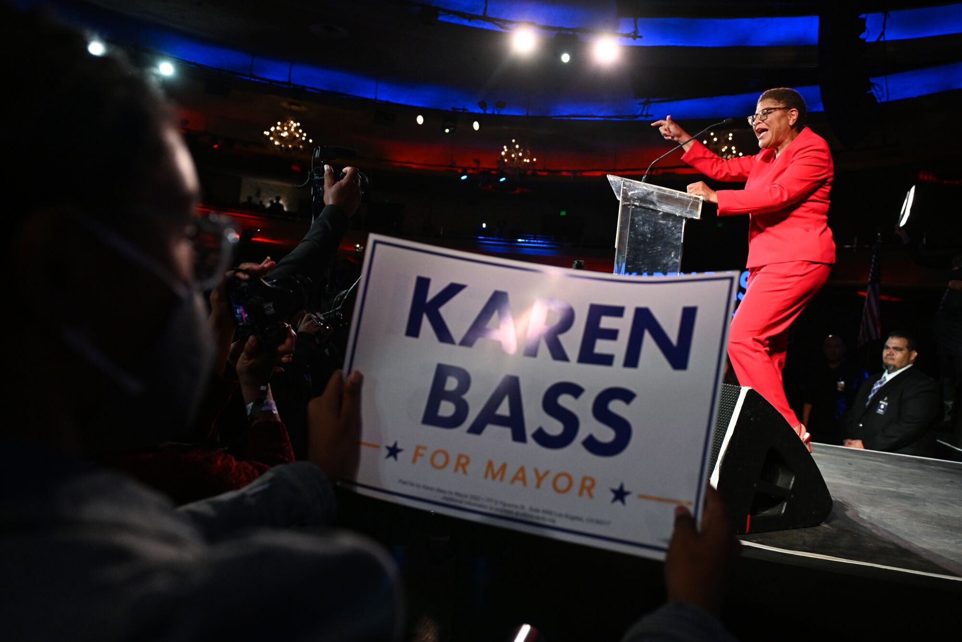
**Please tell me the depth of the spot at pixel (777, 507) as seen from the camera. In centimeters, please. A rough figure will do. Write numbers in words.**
One hundred forty centimetres

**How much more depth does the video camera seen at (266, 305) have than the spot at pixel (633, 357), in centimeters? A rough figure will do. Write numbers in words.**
Forty-two centimetres

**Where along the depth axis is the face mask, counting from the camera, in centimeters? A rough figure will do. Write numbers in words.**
Fifty-eight centimetres

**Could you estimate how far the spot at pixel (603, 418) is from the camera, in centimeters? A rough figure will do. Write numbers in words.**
Eighty-two centimetres

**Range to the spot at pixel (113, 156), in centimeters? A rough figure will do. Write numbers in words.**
Fifty-one centimetres

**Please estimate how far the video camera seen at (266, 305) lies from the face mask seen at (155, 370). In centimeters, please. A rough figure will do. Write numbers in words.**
Sixty-nine centimetres

